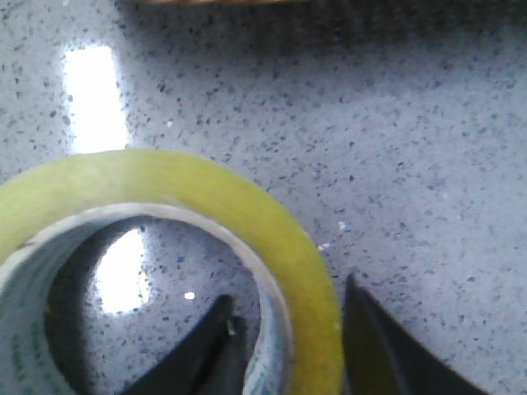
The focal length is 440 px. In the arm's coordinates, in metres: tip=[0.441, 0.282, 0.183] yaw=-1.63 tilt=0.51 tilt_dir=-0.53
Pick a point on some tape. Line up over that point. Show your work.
Tape: pixel (55, 205)
Going straight down, the gripper lands at: (289, 321)
Offset right in the picture ≈ -0.060 m
Offset up in the picture ≈ 0.033 m
Picture right, in the arm's axes = (cos(yaw), sin(yaw)) = (cos(-1.63), sin(-1.63)) = (-0.059, -0.998)
Picture up, in the arm's axes = (-sin(yaw), cos(yaw)) = (0.998, -0.059)
Move = offset right × picture right + offset up × picture up = -0.060 × (-0.059, -0.998) + 0.033 × (0.998, -0.059) = (0.036, 0.058) m
Goal = tip + move = (0.441, 0.282) + (0.036, 0.058) = (0.477, 0.340) m
Length of the move = √(0.036² + 0.058²) = 0.068 m
Lined up to begin with (within 0.02 m)? 0.068 ≥ 0.02, so no
